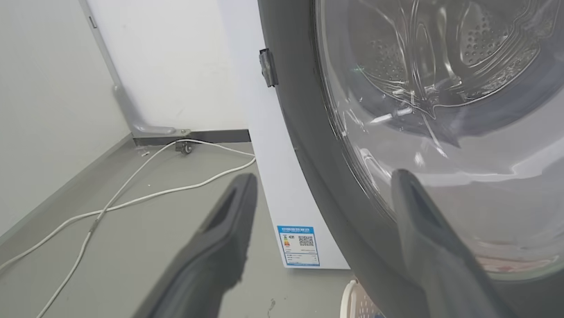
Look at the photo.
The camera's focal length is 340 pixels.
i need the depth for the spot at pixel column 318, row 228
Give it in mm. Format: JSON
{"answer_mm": 613}
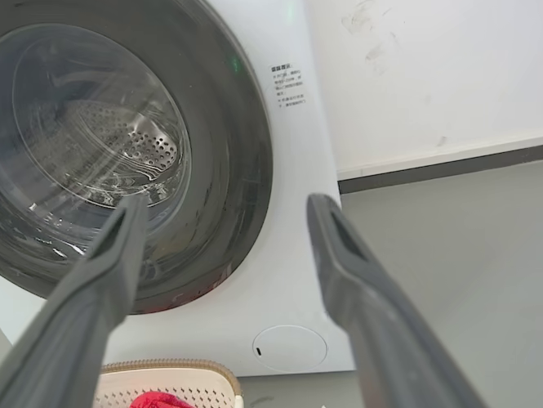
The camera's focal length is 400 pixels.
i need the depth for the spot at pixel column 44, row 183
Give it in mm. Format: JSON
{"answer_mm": 565}
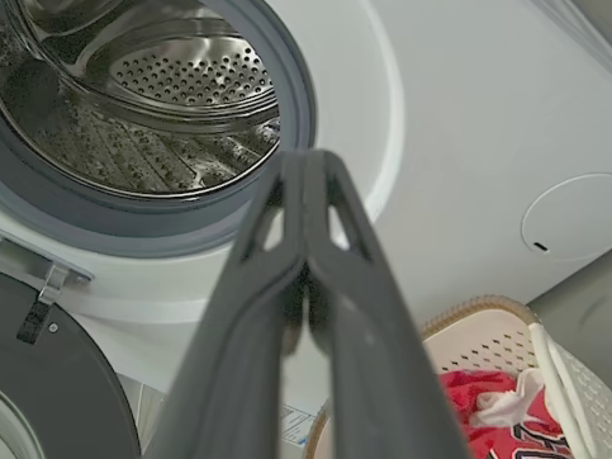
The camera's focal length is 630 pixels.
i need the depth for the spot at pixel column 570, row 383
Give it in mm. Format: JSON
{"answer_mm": 470}
